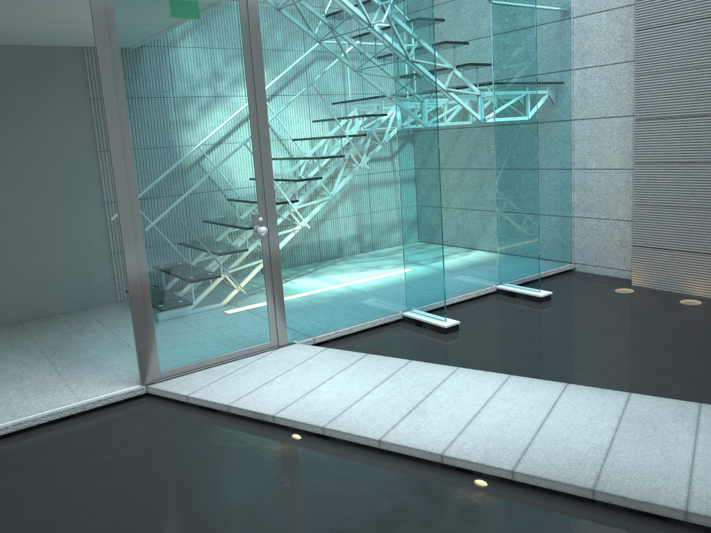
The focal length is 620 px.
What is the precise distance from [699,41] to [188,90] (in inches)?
129

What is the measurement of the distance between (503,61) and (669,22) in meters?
1.12

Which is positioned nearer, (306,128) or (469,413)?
(469,413)

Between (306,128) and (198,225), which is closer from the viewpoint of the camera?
(198,225)

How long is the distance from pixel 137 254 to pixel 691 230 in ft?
11.9

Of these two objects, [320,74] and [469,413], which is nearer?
[469,413]

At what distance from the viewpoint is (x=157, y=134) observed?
122 inches

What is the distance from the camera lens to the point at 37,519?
2170 millimetres

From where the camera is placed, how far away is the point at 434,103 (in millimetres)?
3690

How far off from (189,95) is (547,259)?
3222 millimetres

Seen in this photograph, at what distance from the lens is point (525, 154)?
14.3 feet

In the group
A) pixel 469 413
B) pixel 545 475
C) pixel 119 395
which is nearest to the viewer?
pixel 545 475

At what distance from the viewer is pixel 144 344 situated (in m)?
3.16

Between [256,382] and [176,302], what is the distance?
0.61 m

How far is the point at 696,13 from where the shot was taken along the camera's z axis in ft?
13.2

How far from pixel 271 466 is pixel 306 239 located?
5.08 ft

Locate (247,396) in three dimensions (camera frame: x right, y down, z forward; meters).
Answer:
(-0.52, 0.73, 2.96)

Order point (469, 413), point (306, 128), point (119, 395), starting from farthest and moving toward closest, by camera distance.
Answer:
point (306, 128) > point (119, 395) > point (469, 413)

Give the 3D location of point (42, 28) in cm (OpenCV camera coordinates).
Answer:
(-198, -138, 390)

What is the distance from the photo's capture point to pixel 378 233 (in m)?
4.00

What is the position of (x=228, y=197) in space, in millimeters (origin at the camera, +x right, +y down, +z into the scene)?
(-696, -261, 3360)

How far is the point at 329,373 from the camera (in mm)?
3187

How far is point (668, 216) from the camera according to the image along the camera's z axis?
4.39 meters
